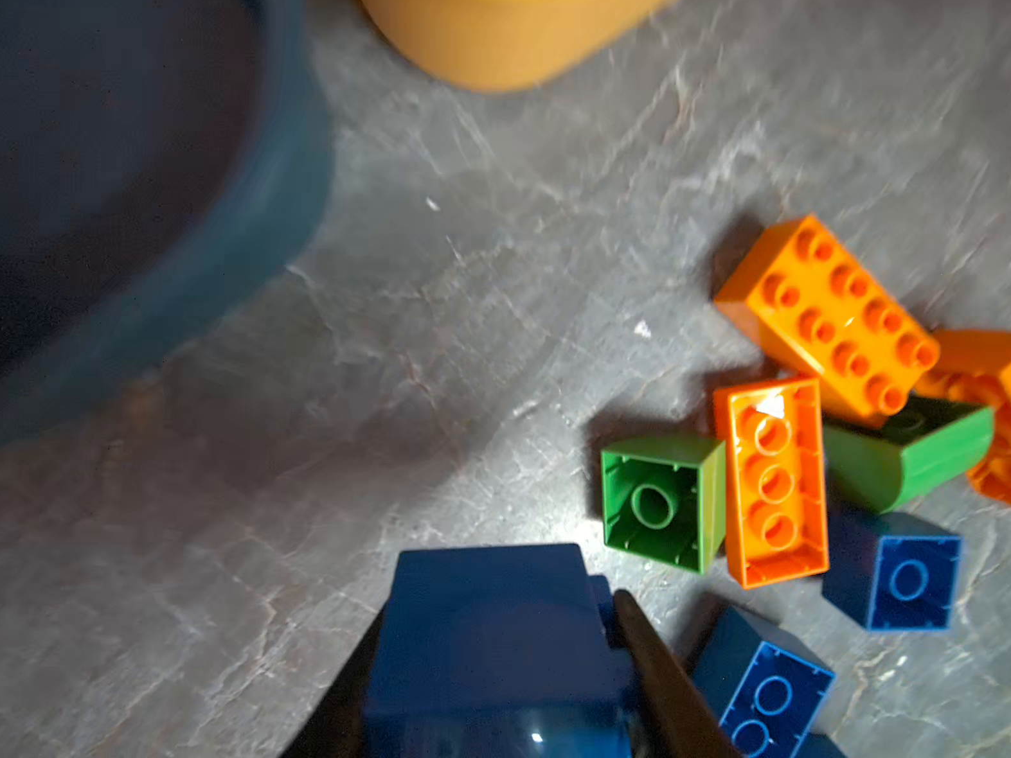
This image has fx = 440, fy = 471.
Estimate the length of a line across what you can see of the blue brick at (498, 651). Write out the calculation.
True size ≈ 4.2 cm
Edges: (376, 651), (626, 651)
Size in pixels = 626 − 376 = 250 px
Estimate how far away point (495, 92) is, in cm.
13.7
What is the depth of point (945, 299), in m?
0.162
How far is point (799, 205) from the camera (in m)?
0.152
